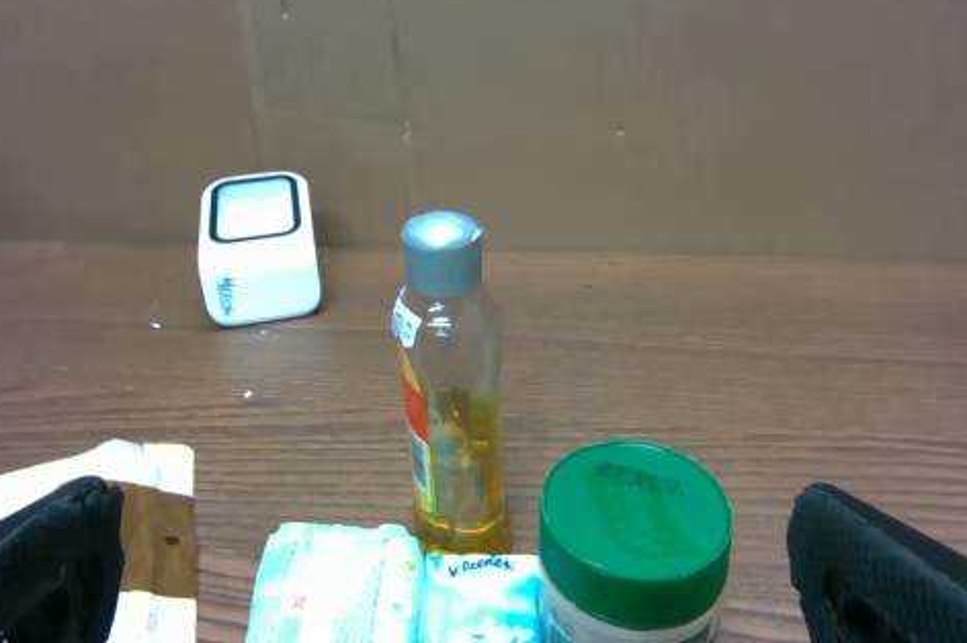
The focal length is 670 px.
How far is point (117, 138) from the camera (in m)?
0.67
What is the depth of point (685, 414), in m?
0.40
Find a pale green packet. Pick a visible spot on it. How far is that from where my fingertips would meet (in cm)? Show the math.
Where the fingertips would meet: at (470, 515), depth ~ 9.5 cm
Pale green packet: at (339, 582), depth ~ 27.0 cm
Forward = object depth - fingertip depth = 27.0 - 9.5 = 17.5 cm
Right of the fingertips ~ -5.4 cm
Down from the fingertips ~ 9.2 cm
Total distance = sqrt(forward**2 + right**2 + down**2) = sqrt(17.5**2 + (-5.4)**2 + 9.2**2) = 20.5 cm
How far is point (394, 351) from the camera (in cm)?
48.1
